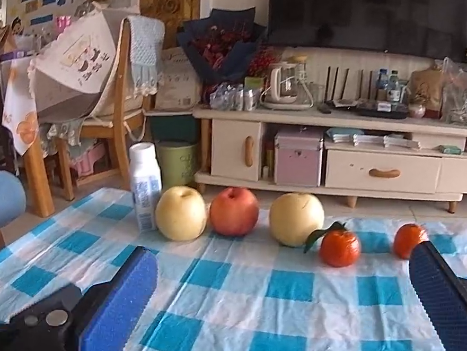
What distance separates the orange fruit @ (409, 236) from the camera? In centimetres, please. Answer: 43.0 cm
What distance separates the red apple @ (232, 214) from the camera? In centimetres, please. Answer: 47.4 cm
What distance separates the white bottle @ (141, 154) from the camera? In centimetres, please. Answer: 45.8 cm
